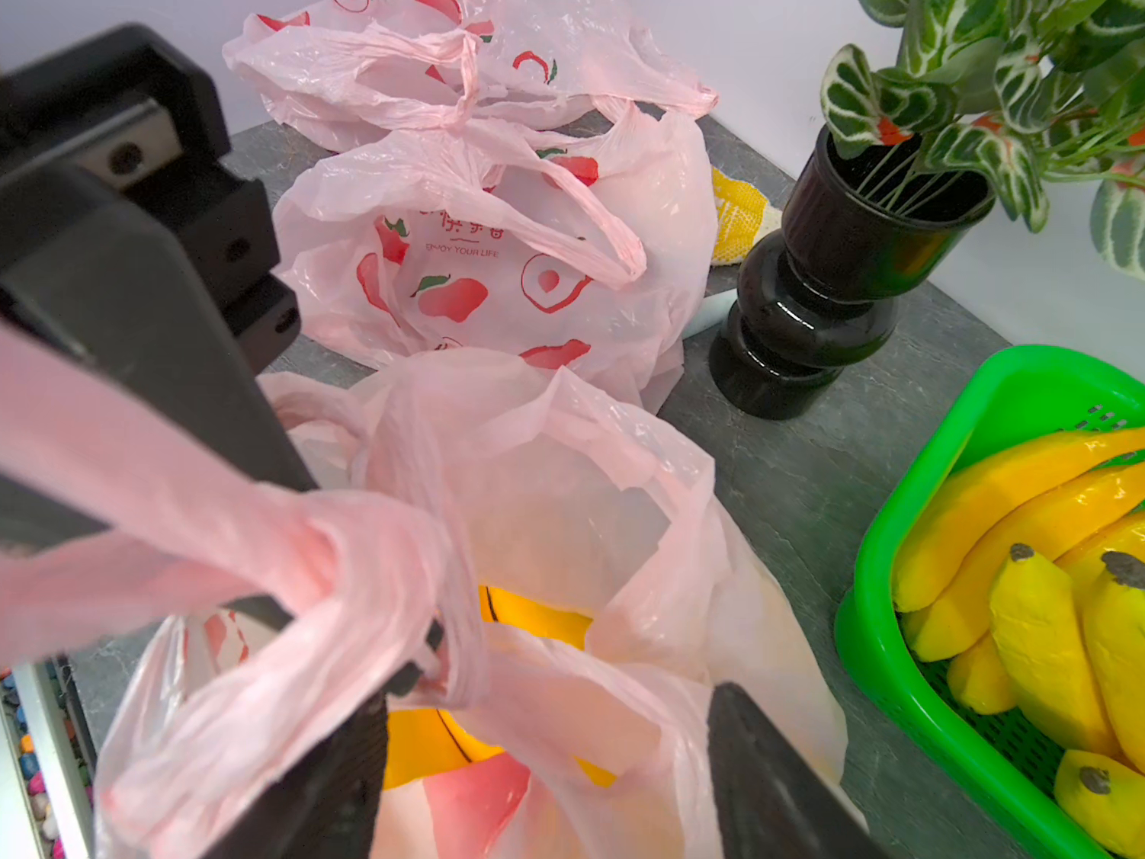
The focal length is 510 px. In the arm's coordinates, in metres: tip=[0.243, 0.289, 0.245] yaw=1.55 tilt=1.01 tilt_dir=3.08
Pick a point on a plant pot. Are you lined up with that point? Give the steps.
Plant pot: pixel (814, 299)
Where the gripper would land if it went straight down: (519, 744)
Error right in the image: about 0.173 m
Error up in the image: about 0.222 m
Image right, in the arm's axes = (cos(yaw), sin(yaw)) = (cos(1.55), sin(1.55)) = (0.021, 1.000)
Image up, in the arm's axes = (-sin(yaw), cos(yaw)) = (-1.000, 0.021)
Move = error right * image right + error up * image up = 0.173 * (0.021, 1.000) + 0.222 * (-1.000, 0.021) = (-0.218, 0.178) m
Target = tip + move = (0.243, 0.289) + (-0.218, 0.178) = (0.025, 0.467) m
Distance to move = sqrt((-0.218)^2 + 0.178^2) = 0.281 m
Lined up (within 0.02 m)? 0.281 >= 0.02, so no
